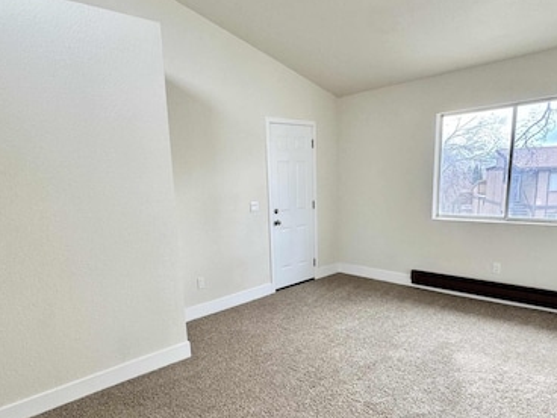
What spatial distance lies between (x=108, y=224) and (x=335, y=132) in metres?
3.82

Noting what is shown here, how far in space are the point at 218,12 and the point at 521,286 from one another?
13.7ft

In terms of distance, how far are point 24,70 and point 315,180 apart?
3.68 meters

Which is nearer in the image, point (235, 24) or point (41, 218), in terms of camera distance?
point (41, 218)

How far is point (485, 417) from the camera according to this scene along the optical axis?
2.21 metres

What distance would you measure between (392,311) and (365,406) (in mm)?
1878

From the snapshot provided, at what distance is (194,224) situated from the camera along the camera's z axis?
405 centimetres

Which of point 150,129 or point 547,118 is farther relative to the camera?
point 547,118

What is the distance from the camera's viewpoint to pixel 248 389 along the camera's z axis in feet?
8.34

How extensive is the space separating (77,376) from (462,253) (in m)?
4.15

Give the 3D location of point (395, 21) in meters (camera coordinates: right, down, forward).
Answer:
(1.02, -1.61, 3.69)

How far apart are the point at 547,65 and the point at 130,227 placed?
404cm

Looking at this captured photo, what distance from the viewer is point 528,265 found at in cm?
405

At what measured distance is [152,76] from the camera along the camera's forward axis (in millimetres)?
2884

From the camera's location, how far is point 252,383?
262cm

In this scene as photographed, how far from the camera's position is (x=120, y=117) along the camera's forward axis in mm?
2717

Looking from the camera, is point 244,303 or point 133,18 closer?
point 133,18

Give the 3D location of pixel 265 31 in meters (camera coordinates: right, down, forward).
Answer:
(-0.15, -1.79, 4.23)

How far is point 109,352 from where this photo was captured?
2.63m

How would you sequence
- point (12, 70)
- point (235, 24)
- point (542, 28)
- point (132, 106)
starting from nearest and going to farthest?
point (12, 70), point (132, 106), point (542, 28), point (235, 24)

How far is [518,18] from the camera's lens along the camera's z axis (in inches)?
136

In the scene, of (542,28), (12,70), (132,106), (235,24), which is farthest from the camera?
(235,24)

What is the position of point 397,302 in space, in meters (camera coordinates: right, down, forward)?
(1.36, 1.11, 4.37)
